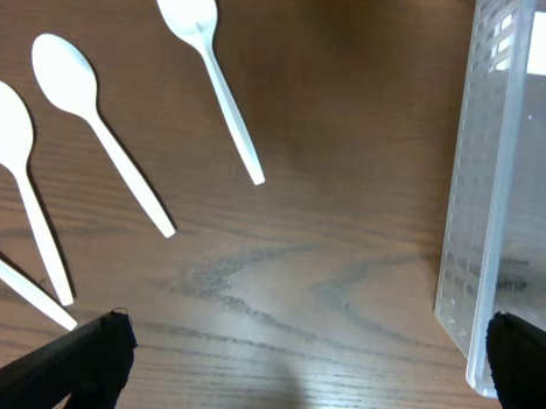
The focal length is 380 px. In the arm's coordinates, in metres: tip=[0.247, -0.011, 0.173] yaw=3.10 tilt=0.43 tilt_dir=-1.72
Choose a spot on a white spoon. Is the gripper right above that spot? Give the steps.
White spoon: at (4, 119)
Where the gripper would land: (291, 238)
Error right in the picture: about -0.206 m
Error up in the picture: about 0.085 m
Picture right, in the arm's axes = (cos(yaw), sin(yaw)) = (cos(3.10), sin(3.10)) = (-0.999, 0.042)
Picture up, in the arm's axes = (-sin(yaw), cos(yaw)) = (-0.042, -0.999)
Move = error right * picture right + error up * picture up = -0.206 * (-0.999, 0.042) + 0.085 * (-0.042, -0.999) = (0.202, -0.094) m
Goal = tip + move = (0.247, -0.011) + (0.202, -0.094) = (0.449, -0.105) m
Length of the move = sqrt(0.202^2 + (-0.094)^2) = 0.223 m
Lined up (within 0.02 m)? 0.223 >= 0.02, so no
